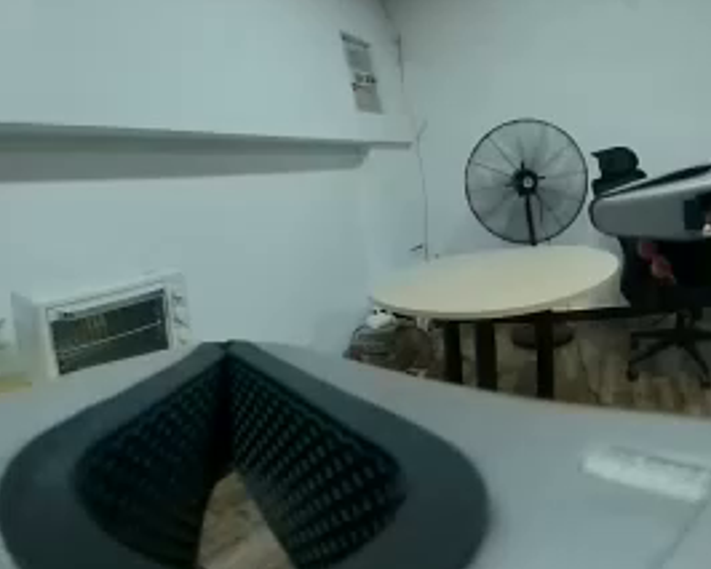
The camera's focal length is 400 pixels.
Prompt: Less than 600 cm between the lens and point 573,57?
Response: yes

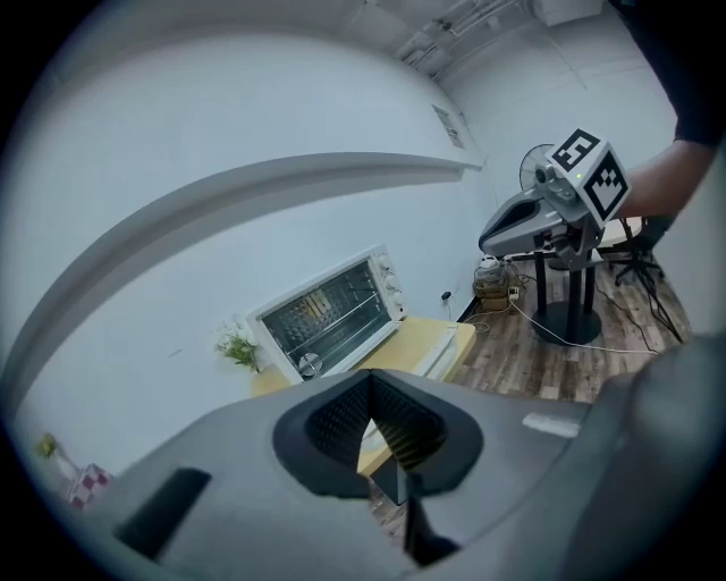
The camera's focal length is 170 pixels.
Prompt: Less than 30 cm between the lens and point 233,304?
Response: no

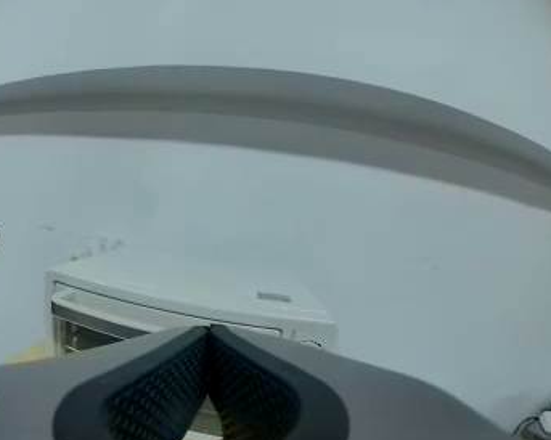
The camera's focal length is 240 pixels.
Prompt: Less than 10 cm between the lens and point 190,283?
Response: no

